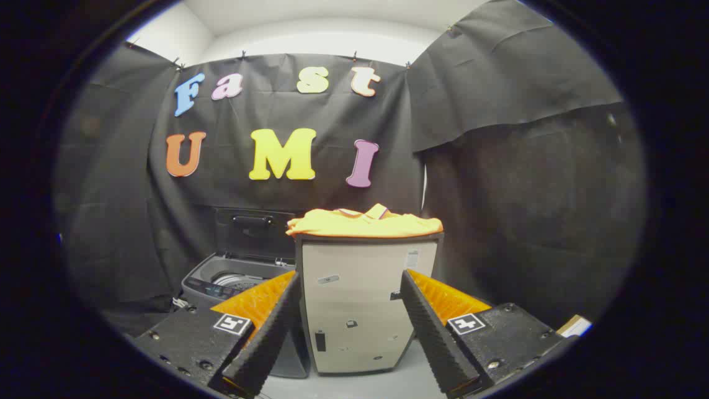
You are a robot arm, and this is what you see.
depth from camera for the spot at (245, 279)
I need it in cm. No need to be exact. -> 65
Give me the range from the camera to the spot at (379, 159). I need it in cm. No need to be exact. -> 113
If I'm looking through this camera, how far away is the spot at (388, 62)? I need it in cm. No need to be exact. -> 113
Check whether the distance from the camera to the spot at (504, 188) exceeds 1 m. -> No
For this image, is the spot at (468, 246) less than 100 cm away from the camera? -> Yes
